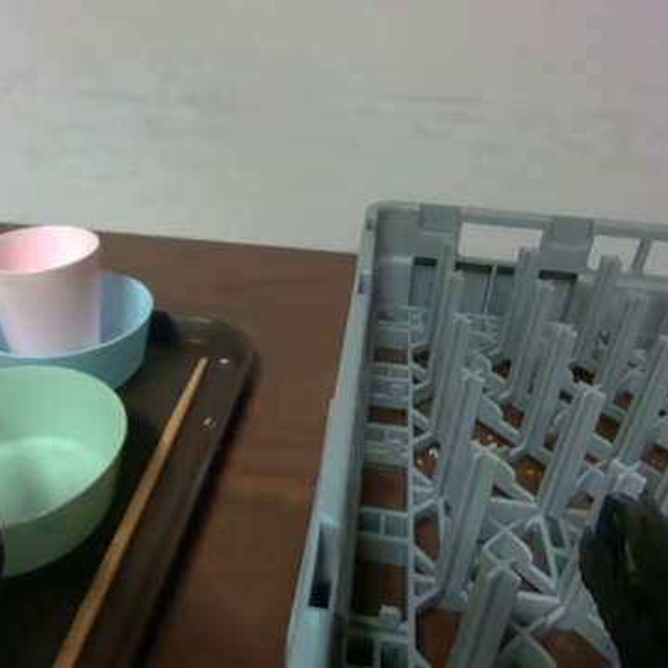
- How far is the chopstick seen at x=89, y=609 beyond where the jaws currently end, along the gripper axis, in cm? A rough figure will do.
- 11 centimetres
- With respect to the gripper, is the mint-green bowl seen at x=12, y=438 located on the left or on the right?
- left
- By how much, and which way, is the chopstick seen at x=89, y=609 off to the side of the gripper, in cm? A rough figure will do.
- left: 8 centimetres
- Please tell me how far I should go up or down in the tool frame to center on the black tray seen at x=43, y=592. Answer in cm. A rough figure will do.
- down: 14 centimetres
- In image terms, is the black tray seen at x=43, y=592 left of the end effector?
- yep
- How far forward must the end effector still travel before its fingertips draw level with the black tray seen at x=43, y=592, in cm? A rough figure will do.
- 12 centimetres
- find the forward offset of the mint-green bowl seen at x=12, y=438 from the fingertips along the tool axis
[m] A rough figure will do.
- 0.21 metres
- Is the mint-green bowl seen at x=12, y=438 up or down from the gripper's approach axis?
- down
